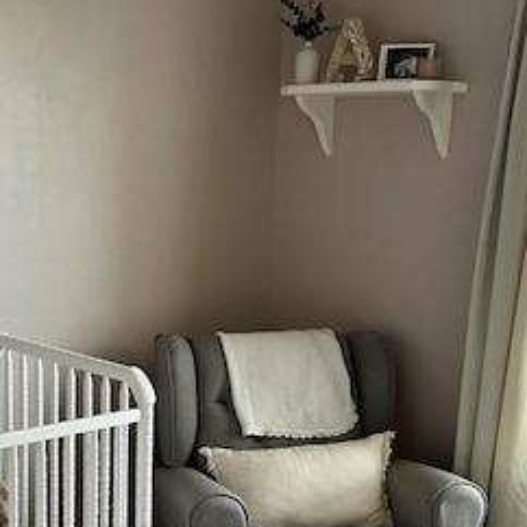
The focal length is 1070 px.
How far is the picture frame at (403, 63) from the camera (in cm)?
335.2
